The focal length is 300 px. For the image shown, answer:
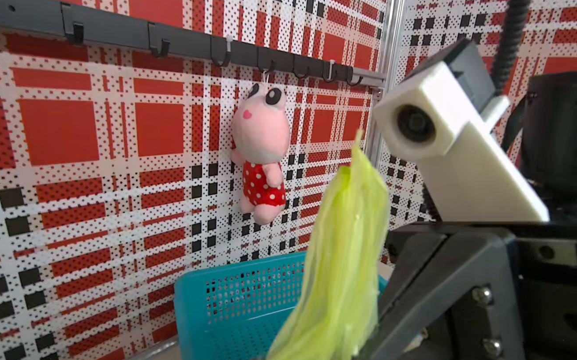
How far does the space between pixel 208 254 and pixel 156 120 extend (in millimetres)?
258

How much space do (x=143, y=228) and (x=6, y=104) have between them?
0.213 meters

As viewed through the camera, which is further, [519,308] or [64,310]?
[64,310]

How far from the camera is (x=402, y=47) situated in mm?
763

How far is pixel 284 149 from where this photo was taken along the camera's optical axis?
471mm

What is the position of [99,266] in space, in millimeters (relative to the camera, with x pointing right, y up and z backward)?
(-276, -121, -446)

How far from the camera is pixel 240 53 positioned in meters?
0.460

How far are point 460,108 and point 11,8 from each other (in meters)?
0.382

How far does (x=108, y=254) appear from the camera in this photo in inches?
17.69

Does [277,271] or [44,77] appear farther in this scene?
[277,271]

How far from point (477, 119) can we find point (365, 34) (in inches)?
26.65

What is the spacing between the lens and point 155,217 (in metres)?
0.485

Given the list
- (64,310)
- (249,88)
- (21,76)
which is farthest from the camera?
(249,88)

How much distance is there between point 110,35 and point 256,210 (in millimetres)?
283

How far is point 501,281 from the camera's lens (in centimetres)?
10.7

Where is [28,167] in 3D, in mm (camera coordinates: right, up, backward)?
(-296, 12, -360)

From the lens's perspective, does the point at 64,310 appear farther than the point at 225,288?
No

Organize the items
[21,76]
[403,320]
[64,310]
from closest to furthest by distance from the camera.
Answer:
1. [403,320]
2. [21,76]
3. [64,310]

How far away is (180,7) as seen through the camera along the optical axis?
0.425 metres

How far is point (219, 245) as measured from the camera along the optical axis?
59.4cm

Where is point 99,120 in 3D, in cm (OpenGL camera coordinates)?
(-23.7, 6.8, -39.7)

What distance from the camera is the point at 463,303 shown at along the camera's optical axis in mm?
110

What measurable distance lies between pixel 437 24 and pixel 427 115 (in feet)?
2.356
